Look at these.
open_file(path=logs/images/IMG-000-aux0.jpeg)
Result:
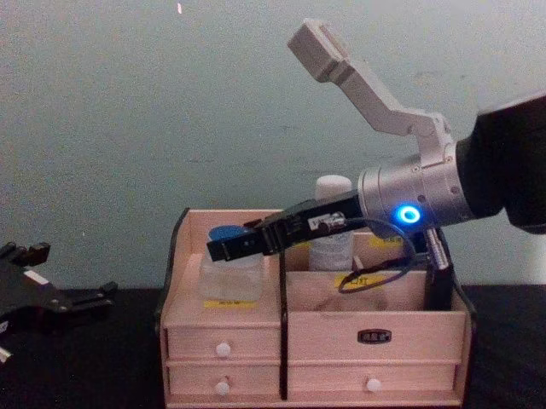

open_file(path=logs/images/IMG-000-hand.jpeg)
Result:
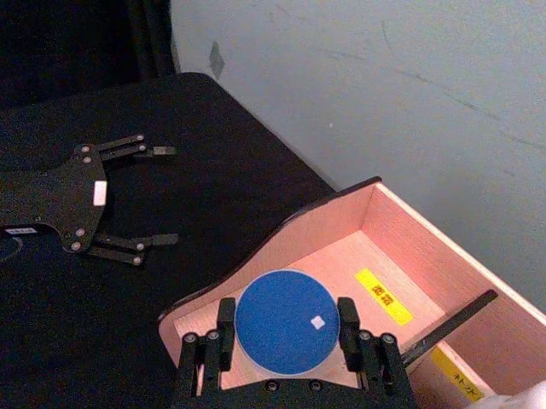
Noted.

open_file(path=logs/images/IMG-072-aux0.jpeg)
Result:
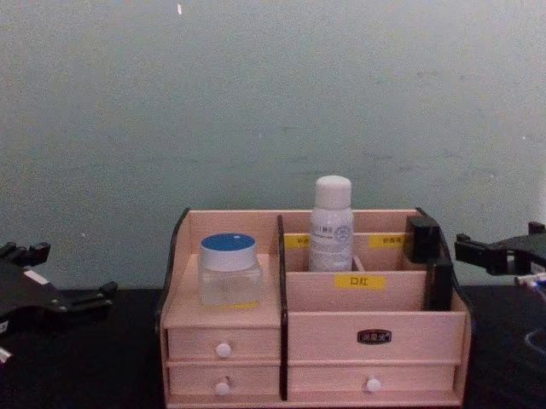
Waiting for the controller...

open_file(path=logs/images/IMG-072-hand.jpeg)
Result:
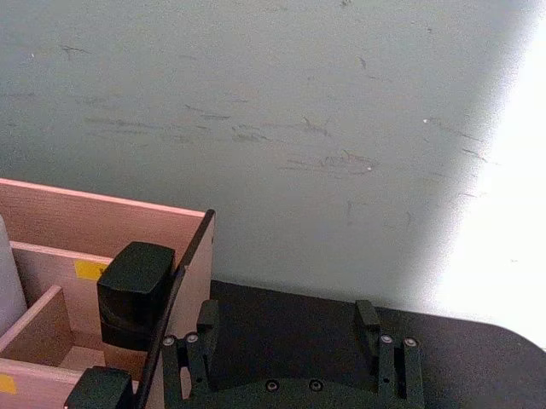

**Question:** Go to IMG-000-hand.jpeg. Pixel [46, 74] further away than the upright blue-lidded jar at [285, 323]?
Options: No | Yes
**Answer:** Yes

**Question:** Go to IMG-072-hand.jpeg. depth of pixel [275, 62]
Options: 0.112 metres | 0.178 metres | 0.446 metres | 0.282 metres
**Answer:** 0.282 metres

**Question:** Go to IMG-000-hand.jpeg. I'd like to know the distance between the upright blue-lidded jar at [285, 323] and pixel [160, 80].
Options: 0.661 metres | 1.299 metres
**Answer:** 0.661 metres

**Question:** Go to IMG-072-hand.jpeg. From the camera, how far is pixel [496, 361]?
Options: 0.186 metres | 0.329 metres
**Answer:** 0.329 metres

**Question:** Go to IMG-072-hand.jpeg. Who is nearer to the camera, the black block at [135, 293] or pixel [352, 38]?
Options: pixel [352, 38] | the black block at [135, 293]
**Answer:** the black block at [135, 293]

